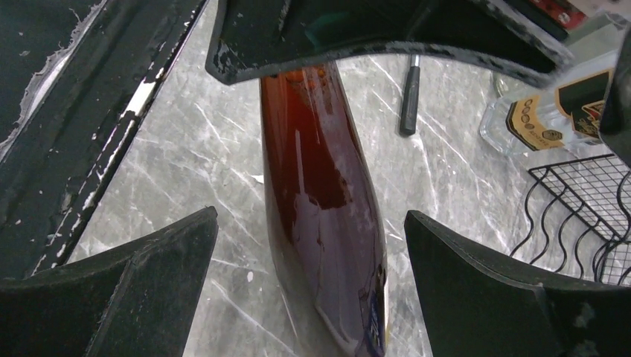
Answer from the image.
Is the black tool handle more or less of a hazard to an arm working on the right side of the view than to one on the left? more
Would the black tool handle need a longer hook than the bottle near [325, 228] to pull it in to the camera? yes
If the image were rotated 180 degrees, which side would the black tool handle be on, right or left? left
